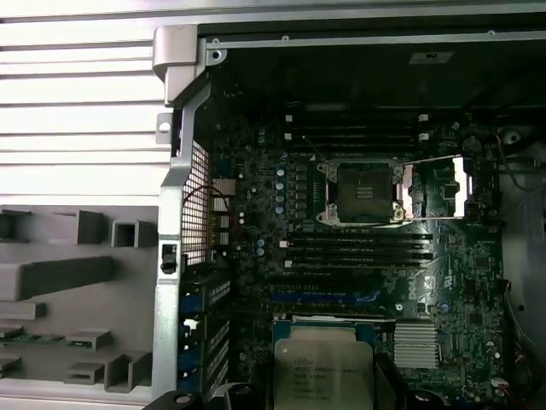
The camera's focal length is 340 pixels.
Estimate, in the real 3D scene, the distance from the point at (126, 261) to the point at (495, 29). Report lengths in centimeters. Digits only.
40.2

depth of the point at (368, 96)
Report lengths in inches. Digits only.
13.1

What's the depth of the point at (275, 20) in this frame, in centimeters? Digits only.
23.0

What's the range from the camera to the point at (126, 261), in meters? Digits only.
0.393

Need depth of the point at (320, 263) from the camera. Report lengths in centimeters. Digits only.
35.8

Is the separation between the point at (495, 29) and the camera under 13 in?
yes

